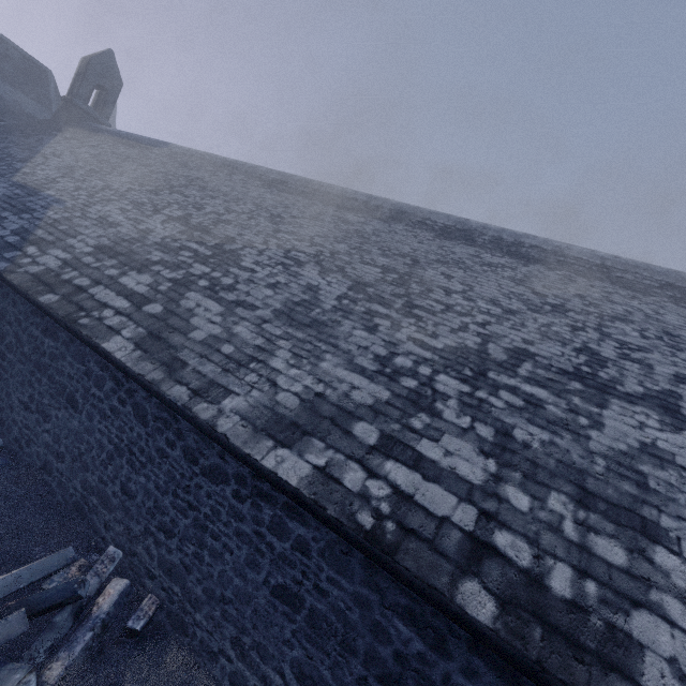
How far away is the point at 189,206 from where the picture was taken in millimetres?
10117

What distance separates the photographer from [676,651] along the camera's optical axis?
2.84 m

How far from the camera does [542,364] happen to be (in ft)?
18.1

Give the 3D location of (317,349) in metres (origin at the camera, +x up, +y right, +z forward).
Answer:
(-0.11, -0.41, 5.54)

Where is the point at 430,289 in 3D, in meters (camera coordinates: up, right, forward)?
(1.12, 1.85, 7.27)

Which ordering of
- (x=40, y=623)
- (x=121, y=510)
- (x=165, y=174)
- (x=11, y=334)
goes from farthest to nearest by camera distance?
1. (x=165, y=174)
2. (x=11, y=334)
3. (x=121, y=510)
4. (x=40, y=623)

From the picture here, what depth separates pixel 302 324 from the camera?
6.08m

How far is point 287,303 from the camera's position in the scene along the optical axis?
21.5 ft

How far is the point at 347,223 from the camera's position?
10016 mm

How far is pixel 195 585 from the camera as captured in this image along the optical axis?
4.31 meters

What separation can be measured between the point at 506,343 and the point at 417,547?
3.85 m

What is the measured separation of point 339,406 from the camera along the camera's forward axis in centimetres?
463

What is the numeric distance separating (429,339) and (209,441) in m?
3.78

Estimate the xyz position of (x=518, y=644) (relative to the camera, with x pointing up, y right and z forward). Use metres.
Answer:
(-2.48, 1.44, 2.82)

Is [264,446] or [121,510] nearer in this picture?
[264,446]

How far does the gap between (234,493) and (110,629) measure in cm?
204

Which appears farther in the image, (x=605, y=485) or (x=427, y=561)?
(x=605, y=485)

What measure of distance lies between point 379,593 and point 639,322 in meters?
6.90

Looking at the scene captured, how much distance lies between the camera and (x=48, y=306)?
6055 mm

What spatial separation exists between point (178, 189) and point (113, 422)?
885 centimetres

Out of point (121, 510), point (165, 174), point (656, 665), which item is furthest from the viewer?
point (165, 174)

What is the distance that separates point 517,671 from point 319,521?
2.09 meters
